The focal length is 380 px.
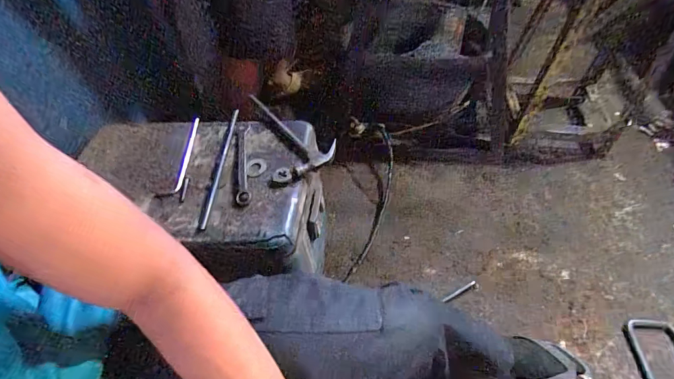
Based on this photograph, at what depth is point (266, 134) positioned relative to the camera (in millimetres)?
790

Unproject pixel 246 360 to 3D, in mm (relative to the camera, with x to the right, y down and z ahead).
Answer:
(-82, 154, 338)

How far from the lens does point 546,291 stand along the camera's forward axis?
36.87 inches

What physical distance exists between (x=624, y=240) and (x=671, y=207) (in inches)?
8.45

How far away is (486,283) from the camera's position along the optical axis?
947mm

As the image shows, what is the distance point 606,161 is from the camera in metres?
1.179

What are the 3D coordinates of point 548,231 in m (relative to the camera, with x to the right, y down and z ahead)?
(0.597, 0.119, 1.046)

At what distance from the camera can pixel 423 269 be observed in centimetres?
99.4

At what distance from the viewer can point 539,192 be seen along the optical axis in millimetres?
1130

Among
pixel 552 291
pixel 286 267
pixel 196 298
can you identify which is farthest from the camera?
pixel 552 291

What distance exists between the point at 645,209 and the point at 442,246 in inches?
24.23

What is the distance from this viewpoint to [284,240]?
2.044ft

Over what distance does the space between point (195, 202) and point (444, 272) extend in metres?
0.642

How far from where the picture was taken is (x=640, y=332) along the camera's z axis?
84.4cm

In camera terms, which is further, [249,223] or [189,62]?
[189,62]

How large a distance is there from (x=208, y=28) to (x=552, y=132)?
1075mm

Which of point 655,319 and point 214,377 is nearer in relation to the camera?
point 214,377

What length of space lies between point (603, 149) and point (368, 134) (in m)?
0.760

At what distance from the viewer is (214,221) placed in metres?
0.668

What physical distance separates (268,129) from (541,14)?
37.65 inches

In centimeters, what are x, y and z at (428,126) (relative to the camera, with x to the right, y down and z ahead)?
(31.3, -21.6, 128.6)

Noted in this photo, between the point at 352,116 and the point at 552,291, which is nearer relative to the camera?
the point at 552,291

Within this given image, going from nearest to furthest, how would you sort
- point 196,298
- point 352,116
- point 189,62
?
point 196,298 → point 189,62 → point 352,116
